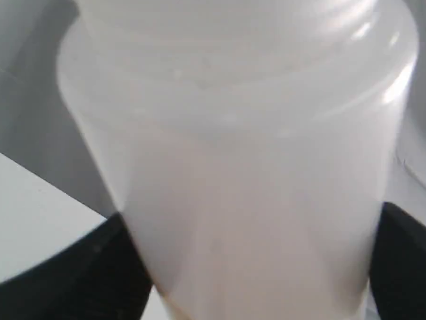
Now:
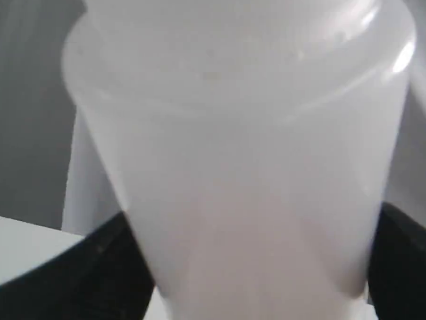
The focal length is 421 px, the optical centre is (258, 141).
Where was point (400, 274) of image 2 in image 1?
on the gripper
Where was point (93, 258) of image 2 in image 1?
on the gripper
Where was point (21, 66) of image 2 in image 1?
out of view
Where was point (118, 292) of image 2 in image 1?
on the gripper
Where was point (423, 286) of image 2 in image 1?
on the gripper
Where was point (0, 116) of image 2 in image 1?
out of view
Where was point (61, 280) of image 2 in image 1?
on the gripper
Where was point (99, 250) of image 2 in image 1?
on the gripper
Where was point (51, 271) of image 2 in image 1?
on the gripper
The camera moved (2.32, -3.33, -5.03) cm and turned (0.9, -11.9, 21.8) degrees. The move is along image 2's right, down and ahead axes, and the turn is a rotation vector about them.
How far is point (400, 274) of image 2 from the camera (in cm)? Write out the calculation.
Same point in image 1: it moves with the camera, so can't triangulate
Depth ≈ 9.6 cm
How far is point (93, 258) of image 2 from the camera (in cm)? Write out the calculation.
Same point in image 1: it moves with the camera, so can't triangulate
Depth ≈ 8.3 cm
